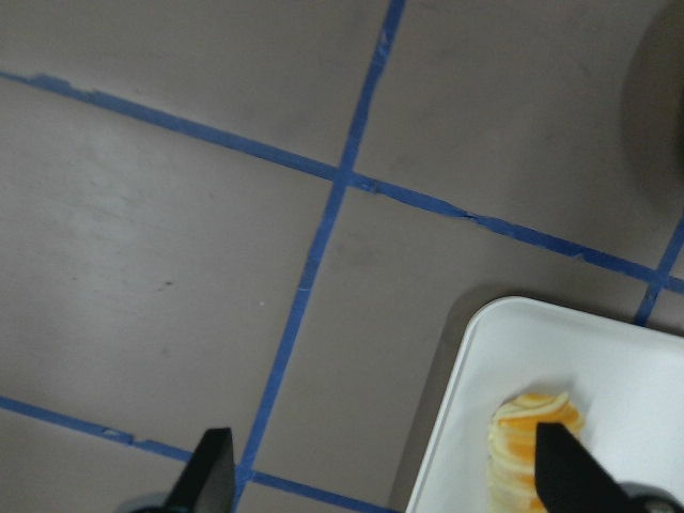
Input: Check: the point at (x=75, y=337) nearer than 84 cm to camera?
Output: Yes
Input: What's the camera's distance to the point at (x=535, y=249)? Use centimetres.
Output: 34.9 cm
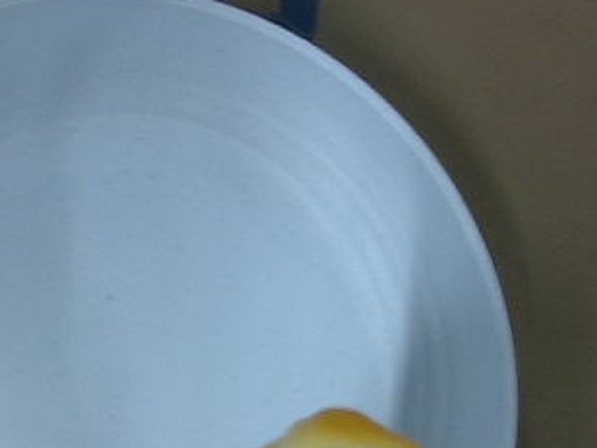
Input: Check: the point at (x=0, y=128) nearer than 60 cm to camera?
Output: Yes
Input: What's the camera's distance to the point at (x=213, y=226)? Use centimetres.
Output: 24.0 cm
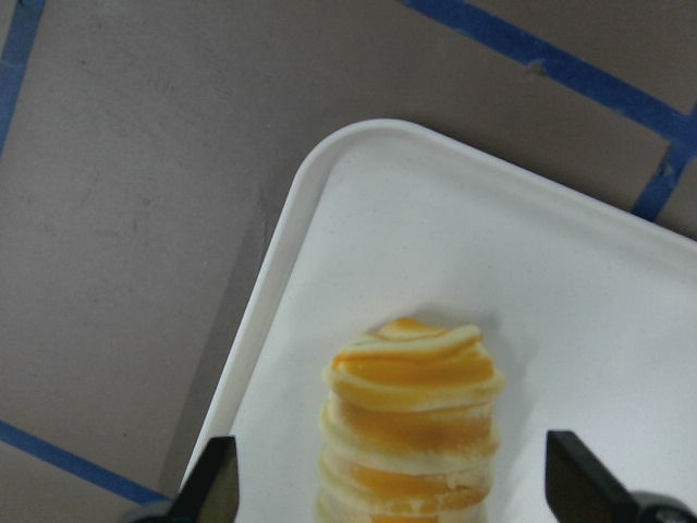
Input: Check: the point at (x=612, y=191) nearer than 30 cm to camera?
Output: Yes
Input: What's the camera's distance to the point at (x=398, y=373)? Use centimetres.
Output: 17.5 cm
